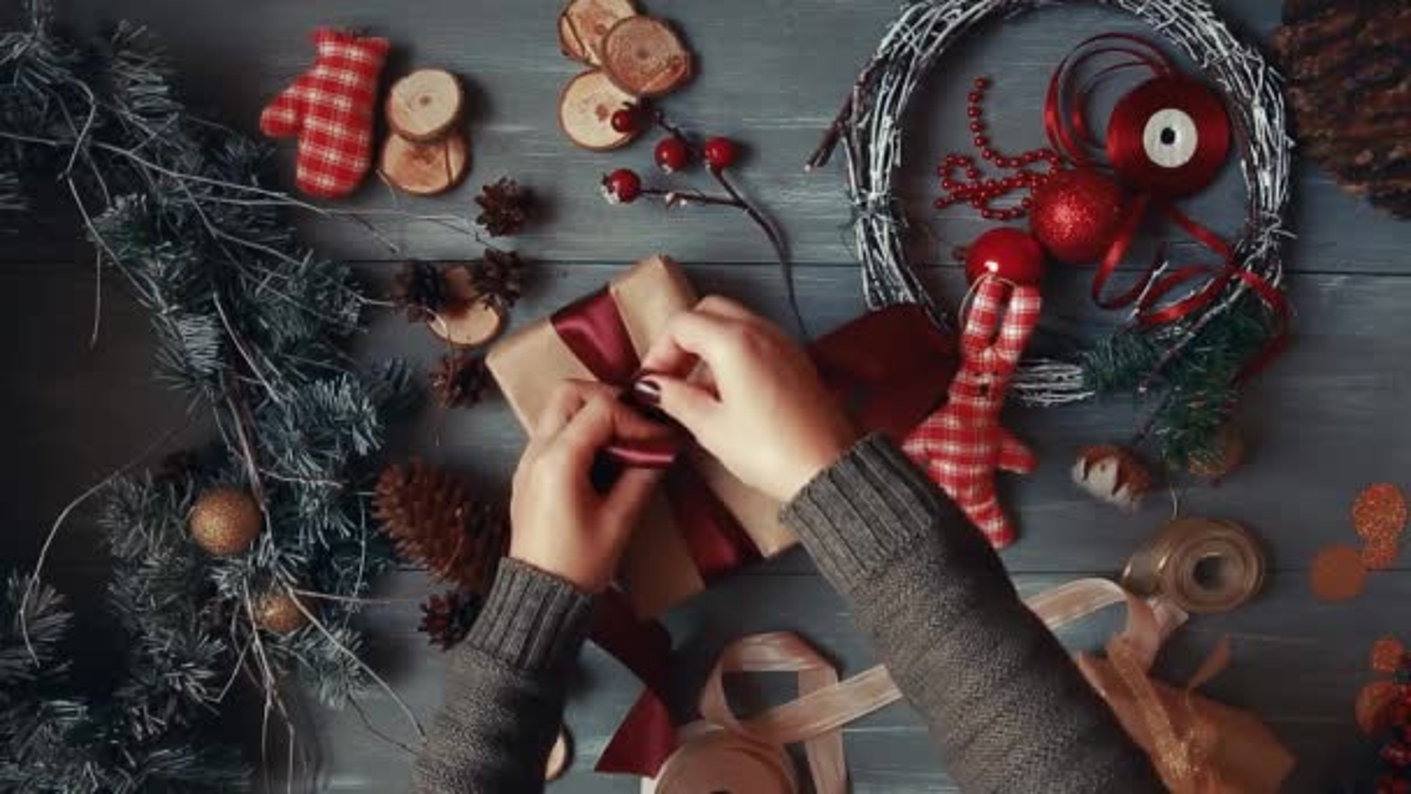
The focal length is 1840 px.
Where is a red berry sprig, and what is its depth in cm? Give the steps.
Location: (681, 161)
Edges: (611, 117), (804, 326)
Size in pixels = √((804 − 611)² + (326 − 117)²) = 284 px
True size ≈ 16.5 cm
Distance = focal length × true size ÷ size in pixels = 1840 × 16.5 ÷ 284 = 106.9 cm
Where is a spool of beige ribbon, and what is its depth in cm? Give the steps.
Location: (1198, 565)
Edges: (1126, 567), (1263, 562)
Size in pixels = √((1263 − 1126)² + (567 − 562)²) = 137 px
True size ≈ 8.3 cm
Distance = focal length × true size ÷ size in pixels = 1840 × 8.3 ÷ 137 = 111.5 cm
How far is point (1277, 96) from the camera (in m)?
1.070
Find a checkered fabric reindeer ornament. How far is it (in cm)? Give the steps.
Location: (980, 407)
Edges: (971, 521), (1001, 279)
Size in pixels = √((1001 − 971)² + (521 − 279)²) = 244 px
True size ≈ 14.1 cm
Distance = focal length × true size ÷ size in pixels = 1840 × 14.1 ÷ 244 = 106.3 cm
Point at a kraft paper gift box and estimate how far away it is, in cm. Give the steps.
Location: (660, 525)
Edges: (609, 284), (706, 581)
Size in pixels = √((706 − 609)² + (581 − 284)²) = 312 px
True size ≈ 18.1 cm
Distance = focal length × true size ÷ size in pixels = 1840 × 18.1 ÷ 312 = 106.7 cm
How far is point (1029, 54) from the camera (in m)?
1.093
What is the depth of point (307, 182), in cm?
106.8
